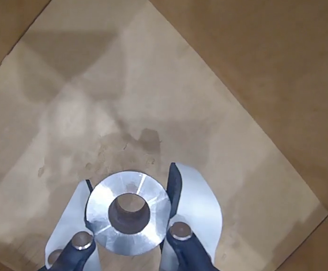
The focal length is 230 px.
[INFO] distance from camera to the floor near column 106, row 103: 168 millimetres.
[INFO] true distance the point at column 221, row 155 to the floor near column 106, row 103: 100 millimetres.
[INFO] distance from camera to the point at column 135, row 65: 171 millimetres.
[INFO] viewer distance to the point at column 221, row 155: 191 millimetres.
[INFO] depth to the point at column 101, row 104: 167 millimetres.
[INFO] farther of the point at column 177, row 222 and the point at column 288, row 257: The point at column 288, row 257.
